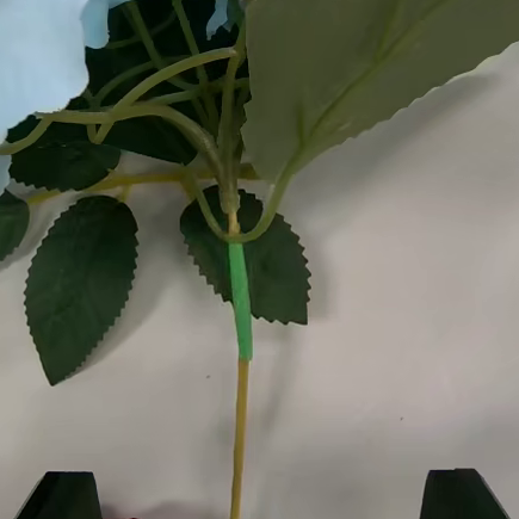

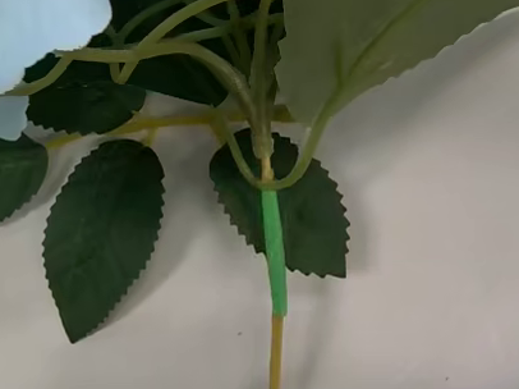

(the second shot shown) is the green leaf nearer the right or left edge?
Left
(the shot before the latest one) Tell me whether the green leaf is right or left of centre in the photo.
Left
